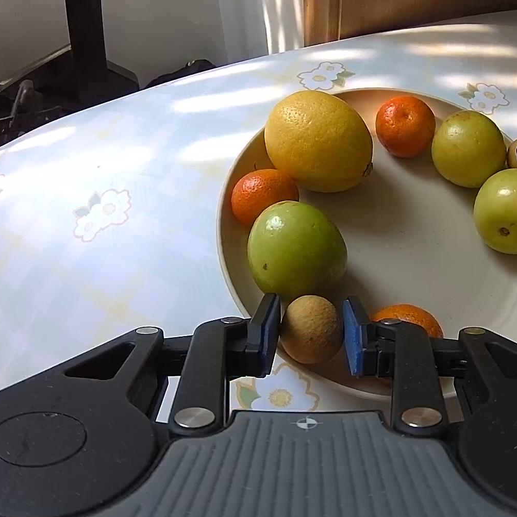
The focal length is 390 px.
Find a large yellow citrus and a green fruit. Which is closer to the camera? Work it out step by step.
Large yellow citrus: pixel (317, 142), depth: about 19.4 cm
Green fruit: pixel (295, 251), depth: about 16.4 cm
Compare the depths: 16.4 < 19.4
Closer: green fruit
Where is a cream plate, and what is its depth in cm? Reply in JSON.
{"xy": [418, 235], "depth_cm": 21.5}
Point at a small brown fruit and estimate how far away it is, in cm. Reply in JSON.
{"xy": [312, 328], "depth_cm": 14.0}
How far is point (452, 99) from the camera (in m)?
0.288
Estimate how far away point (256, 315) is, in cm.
12.4
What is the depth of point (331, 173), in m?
0.201
